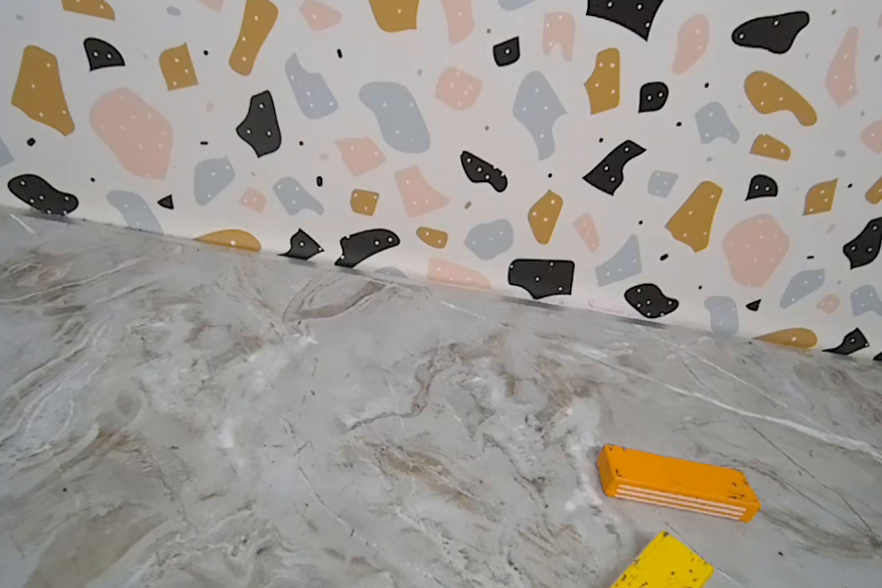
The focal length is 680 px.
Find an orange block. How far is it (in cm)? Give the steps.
Location: (635, 474)
Edge pixels: (598, 468), (757, 499)
Span in pixels = sqrt((757 - 598)^2 + (499 - 468)^2) = 162 px
Real span: about 9.1 cm
Distance from the camera = focal length * real span / span in pixels = 680 * 9.1 / 162 = 38.2 cm
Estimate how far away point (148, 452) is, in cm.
34.0
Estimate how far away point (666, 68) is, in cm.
47.8
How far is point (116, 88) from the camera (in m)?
0.473
